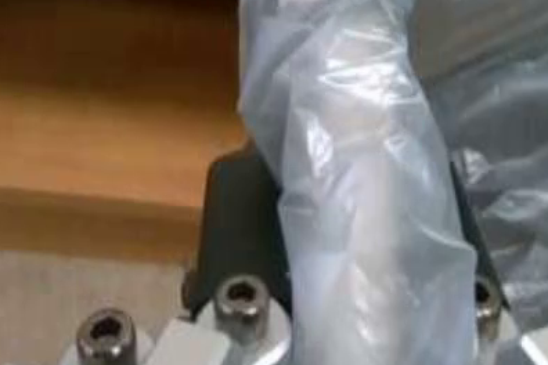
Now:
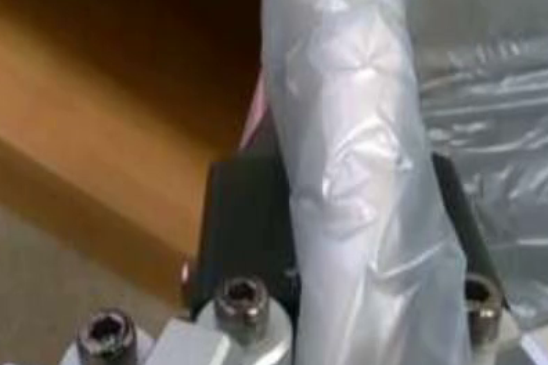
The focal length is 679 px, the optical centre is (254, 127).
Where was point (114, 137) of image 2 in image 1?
[58, 134]
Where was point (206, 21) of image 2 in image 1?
out of view
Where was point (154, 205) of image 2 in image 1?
[109, 174]
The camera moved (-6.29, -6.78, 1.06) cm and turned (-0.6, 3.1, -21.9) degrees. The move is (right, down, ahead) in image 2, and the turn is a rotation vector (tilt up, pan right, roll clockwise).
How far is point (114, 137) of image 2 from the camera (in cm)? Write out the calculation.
Match in image 1: (58, 134)
Lens distortion: small
Corrected for the turn = (58, 134) rotated by (0.6, -3.1, 21.9) degrees = (31, 45)
Shift in y = 45 - 137 = -92 px
Pixels from centre = 45 - 127 = -82 px
Depth = (focal length * move down - pixels from centre * move ahead) / shift = (679 * (-6.78) - (-82) * 1.06) / (-92) = (-4603.62 - (-86.92)) / (-92) = -4516.7 / (-92) = 49.1 cm
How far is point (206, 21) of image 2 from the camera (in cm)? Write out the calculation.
Match in image 1: out of view, so can't triangulate
Depth: about 60.7 cm
